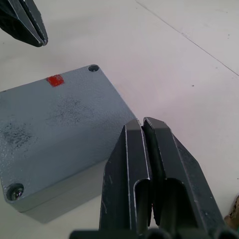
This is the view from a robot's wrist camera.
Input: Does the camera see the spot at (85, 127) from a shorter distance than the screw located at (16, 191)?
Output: no
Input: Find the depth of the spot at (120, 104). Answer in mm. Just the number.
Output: 119
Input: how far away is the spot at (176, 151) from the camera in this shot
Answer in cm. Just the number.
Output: 6.8
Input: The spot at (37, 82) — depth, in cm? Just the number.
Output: 12.8
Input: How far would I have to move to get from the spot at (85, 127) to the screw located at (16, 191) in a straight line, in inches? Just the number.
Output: 1.7
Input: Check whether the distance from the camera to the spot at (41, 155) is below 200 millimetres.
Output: yes
